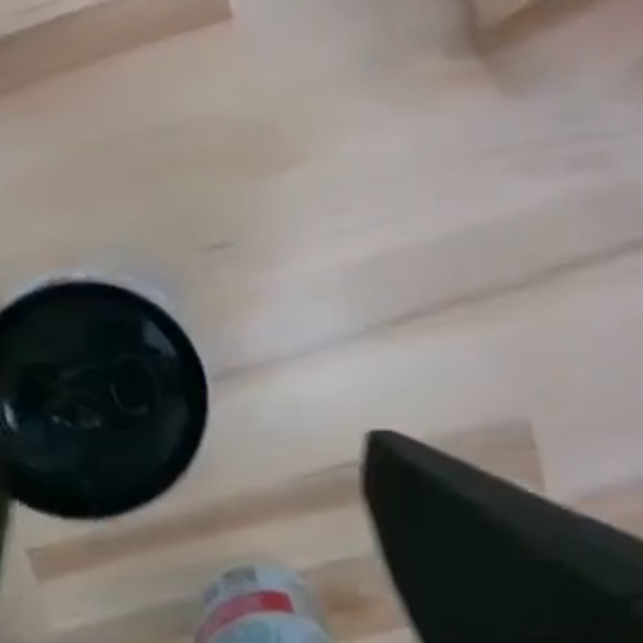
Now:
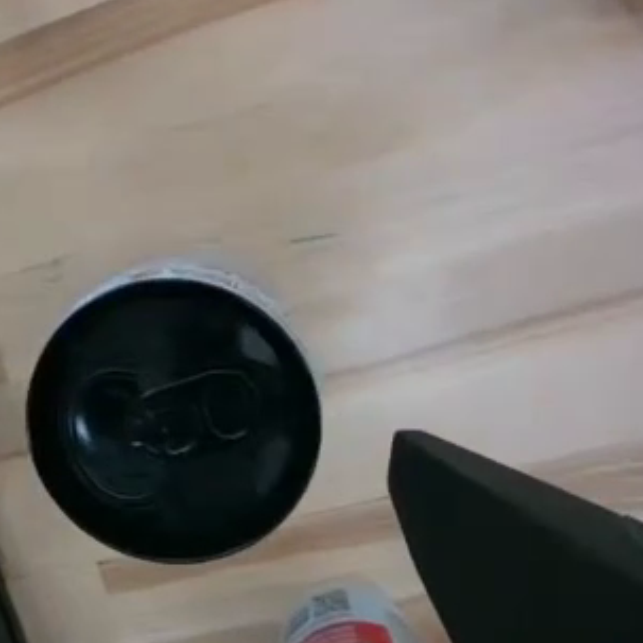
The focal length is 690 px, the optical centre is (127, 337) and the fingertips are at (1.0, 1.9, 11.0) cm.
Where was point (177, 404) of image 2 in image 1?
[89, 386]
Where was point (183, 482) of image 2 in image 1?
[95, 453]
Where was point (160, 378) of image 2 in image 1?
[75, 365]
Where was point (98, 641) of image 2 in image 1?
[30, 628]
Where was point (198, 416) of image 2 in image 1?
[107, 396]
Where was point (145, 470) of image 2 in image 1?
[63, 445]
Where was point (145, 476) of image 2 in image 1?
[63, 450]
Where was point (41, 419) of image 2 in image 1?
out of view
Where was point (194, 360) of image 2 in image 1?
[103, 349]
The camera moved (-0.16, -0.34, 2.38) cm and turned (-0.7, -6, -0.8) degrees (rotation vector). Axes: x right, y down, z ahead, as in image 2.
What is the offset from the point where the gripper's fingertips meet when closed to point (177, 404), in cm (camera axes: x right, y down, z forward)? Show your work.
Same point in image 1: (89, 386)
Lens distortion: small
With the camera's turn undone = (89, 386) rotated by (0.7, 6, 0.8) degrees = (161, 377)
Disparity in y = 377 - 404 = -27 px
Pixels from centre = 377 - 337 = 40 px
Depth = (focal length * move down - pixels from centre * move ahead) / disparity = (690 * (-0.34) - 40 * 2.38) / (-27) = (-234.6 - 95.2) / (-27) = -329.8 / (-27) = 12.2 cm
Right of the camera = (x - centre x) * depth / focal length = (177 - 127) * 12.2 / 690 = 0.9 cm
Down from the camera = (y - centre y) * depth / focal length = (404 - 337) * 12.2 / 690 = 1.2 cm
Offset = (right, down, depth) - fingertips = (0.9, 1.2, 12.2) - (1.0, 1.9, 11.0) = (-0.1, -0.7, 1.2) cm
If I closed now, would that point be between the fingertips? maybe
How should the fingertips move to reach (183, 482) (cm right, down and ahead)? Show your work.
Same point in image 1: (95, 453)
Lens distortion: small
With the camera's turn undone = (95, 453) rotated by (0.7, 6, 0.8) degrees = (166, 444)
Disparity in y = 444 - 482 = -38 px
Pixels from centre = 444 - 337 = 107 px
Depth = (focal length * move down - pixels from centre * move ahead) / disparity = (690 * (-0.34) - 107 * 2.38) / (-38) = (-234.6 - 254.66) / (-38) = -489.26 / (-38) = 12.9 cm
Right of the camera = (x - centre x) * depth / focal length = (183 - 127) * 12.9 / 690 = 1.0 cm
Down from the camera = (y - centre y) * depth / focal length = (482 - 337) * 12.9 / 690 = 2.7 cm
Offset = (right, down, depth) - fingertips = (1.0, 2.7, 12.9) - (1.0, 1.9, 11.0) = (0.0, 0.8, 1.9) cm
If I closed now, would that point be between the fingertips? no
